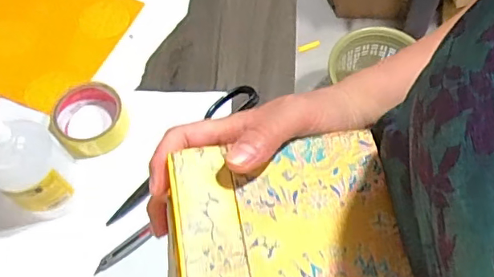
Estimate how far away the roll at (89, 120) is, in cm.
64.8
